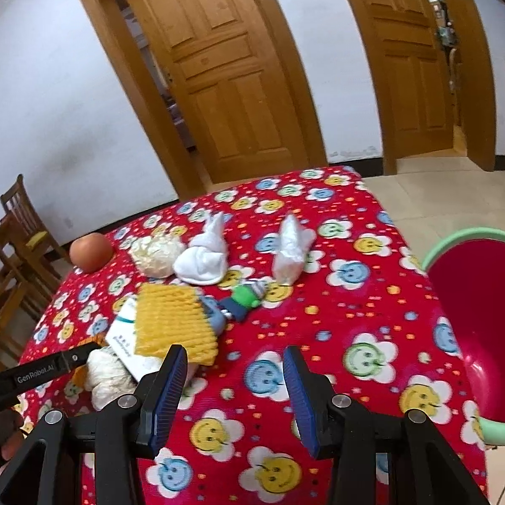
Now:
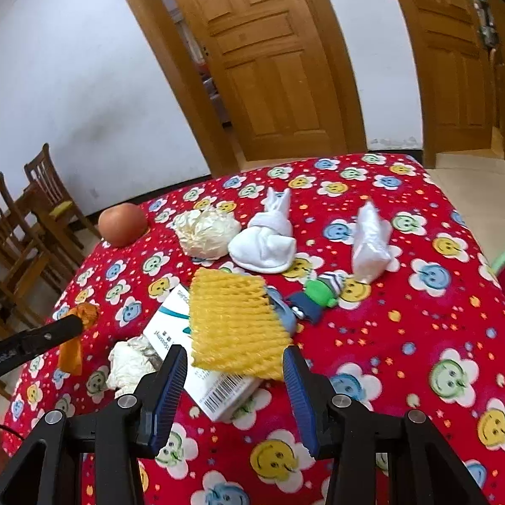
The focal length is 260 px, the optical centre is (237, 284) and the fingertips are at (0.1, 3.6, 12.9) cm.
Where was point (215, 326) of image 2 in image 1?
[151, 325]
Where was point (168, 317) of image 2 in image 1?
[124, 324]
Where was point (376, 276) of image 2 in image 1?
[295, 278]
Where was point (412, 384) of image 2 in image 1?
[327, 365]
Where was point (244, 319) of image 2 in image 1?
[176, 319]
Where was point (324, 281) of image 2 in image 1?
[247, 286]
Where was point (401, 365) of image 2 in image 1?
[317, 350]
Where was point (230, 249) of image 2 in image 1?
[174, 268]
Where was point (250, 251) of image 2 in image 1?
[189, 268]
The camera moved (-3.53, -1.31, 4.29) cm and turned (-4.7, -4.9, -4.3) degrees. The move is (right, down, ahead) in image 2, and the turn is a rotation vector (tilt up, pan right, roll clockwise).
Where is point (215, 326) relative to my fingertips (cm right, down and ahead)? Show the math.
In image 1: (151, 325)
Lens distortion: too large to triangulate
Depth ≈ 13.9 cm
Right of the camera = (x - centre x) × depth / focal length = (215 - 237) × 13.9 / 260 = -1.2 cm
Down from the camera = (y - centre y) × depth / focal length = (326 - 284) × 13.9 / 260 = 2.2 cm
From the fingertips = (right, down, depth) - fingertips = (-1.2, 2.2, 13.9) - (0.1, 3.6, 12.9) = (-1.3, -1.4, 1.0) cm
Between the fingers? maybe
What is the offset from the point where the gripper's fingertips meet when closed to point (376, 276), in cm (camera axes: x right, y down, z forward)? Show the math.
In image 1: (295, 278)
Lens distortion: too large to triangulate
Depth ≈ 18.1 cm
Right of the camera ≈ 10.7 cm
Down from the camera ≈ -0.6 cm
From the fingertips = (right, down, depth) - fingertips = (10.7, -0.6, 18.1) - (0.1, 3.6, 12.9) = (10.6, -4.2, 5.2) cm
Between the fingers? no
